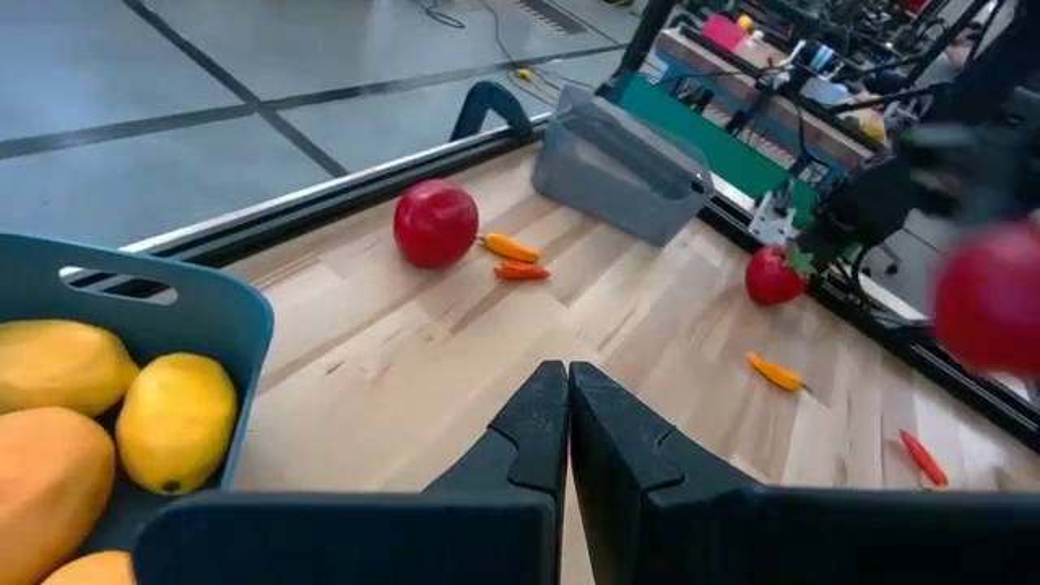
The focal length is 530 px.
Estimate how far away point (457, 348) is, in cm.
38.5
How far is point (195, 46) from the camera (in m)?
2.14
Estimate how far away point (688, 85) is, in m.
1.67
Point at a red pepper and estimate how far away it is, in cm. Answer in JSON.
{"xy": [922, 457], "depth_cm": 50.2}
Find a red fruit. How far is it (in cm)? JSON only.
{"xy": [434, 213], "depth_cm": 40.4}
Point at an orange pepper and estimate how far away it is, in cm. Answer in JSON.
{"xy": [499, 244], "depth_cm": 47.7}
